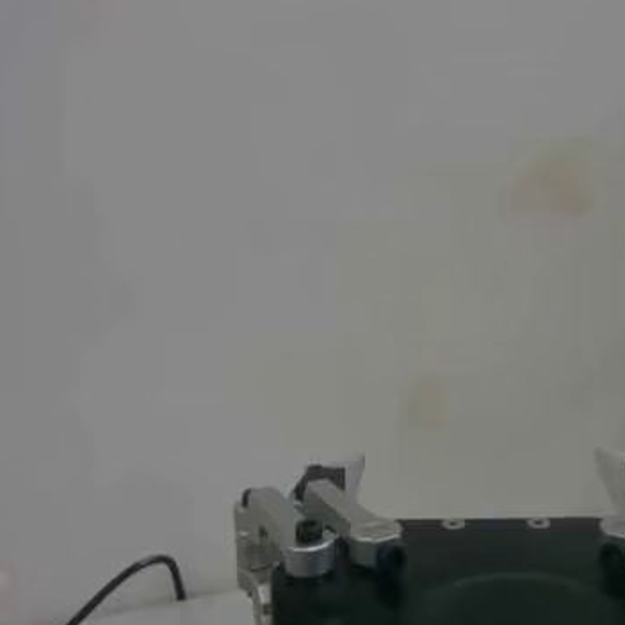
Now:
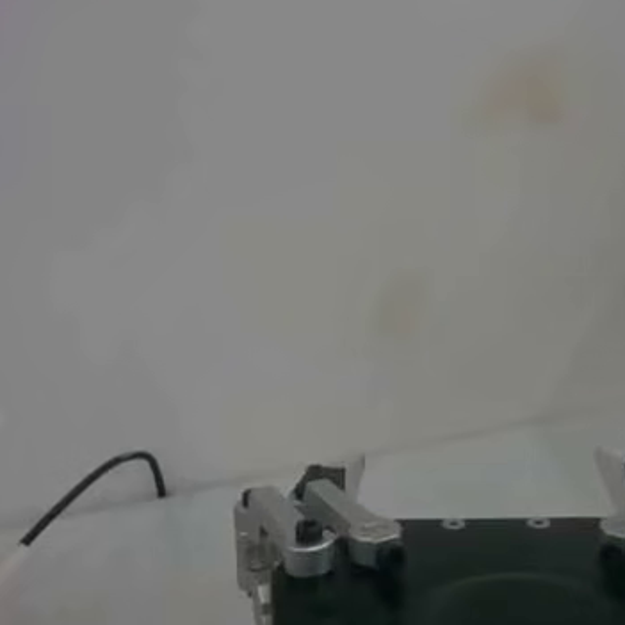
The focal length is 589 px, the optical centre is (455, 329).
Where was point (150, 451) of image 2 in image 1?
[170, 555]
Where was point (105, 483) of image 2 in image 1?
[126, 587]
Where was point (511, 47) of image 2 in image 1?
[540, 147]
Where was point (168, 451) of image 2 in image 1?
[191, 552]
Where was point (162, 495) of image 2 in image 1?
[181, 598]
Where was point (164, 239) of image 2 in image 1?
[194, 340]
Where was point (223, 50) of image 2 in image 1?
[257, 159]
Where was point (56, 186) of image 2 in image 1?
[92, 290]
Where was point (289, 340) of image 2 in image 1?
[315, 440]
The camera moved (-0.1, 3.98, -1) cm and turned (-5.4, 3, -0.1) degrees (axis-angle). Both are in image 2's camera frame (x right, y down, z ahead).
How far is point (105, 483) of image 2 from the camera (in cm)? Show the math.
In image 1: (126, 587)
Lens distortion: small
Without the rotation = (126, 587) rotated by (5.4, -3, 0.1) degrees = (97, 529)
Disparity in y = 529 - 483 = 46 px
Pixels from centre = 529 - 329 = 200 px
Depth = (focal length * move down - pixels from centre * move ahead) / disparity = (589 * 3.98 - 200 * (-1)) / 46 = (2344.22 - (-200)) / 46 = 2544.22 / 46 = 55.3 cm
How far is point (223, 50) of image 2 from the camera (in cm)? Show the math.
In image 1: (257, 159)
Lens distortion: small
Without the rotation = (257, 159) rotated by (5.4, -3, 0.1) degrees = (215, 93)
Disparity in y = 93 - 50 = 43 px
Pixels from centre = 93 - 329 = -236 px
Depth = (focal length * move down - pixels from centre * move ahead) / disparity = (589 * 3.98 - (-236) * (-1)) / 43 = (2344.22 - 236) / 43 = 2108.22 / 43 = 49.0 cm
